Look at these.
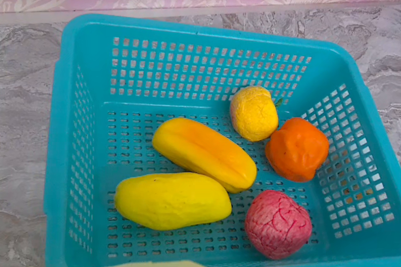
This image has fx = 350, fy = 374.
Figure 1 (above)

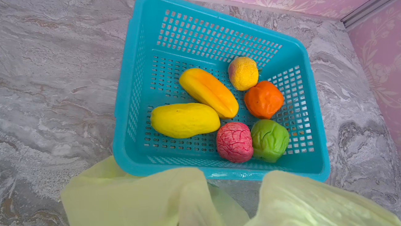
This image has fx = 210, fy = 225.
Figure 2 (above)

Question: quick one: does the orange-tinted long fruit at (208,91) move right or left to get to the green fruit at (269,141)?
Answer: right

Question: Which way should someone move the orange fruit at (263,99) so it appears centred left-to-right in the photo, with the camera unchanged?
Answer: left

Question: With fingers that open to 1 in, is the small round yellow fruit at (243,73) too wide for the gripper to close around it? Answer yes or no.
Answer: yes

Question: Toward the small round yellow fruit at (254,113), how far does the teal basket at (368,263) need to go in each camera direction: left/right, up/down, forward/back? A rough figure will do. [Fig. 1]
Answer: left by 3 in; up by 5 in; forward by 4 in

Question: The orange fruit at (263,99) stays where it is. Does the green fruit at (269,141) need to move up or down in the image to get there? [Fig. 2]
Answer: up

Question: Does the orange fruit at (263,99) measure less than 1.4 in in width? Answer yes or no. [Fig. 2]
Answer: no

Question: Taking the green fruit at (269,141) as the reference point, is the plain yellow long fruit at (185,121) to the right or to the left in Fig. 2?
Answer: left

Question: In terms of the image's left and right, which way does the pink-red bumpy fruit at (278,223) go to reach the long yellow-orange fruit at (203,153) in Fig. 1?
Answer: left

